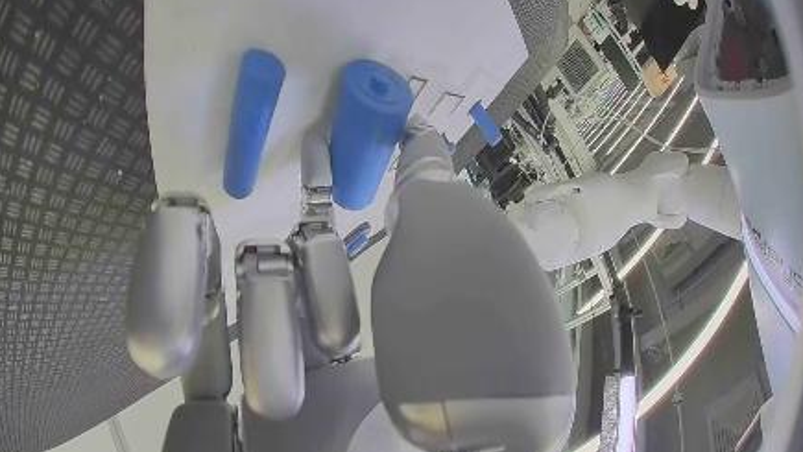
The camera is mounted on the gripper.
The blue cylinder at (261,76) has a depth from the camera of 6.4 cm.
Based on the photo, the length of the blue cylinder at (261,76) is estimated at 4.8 cm.
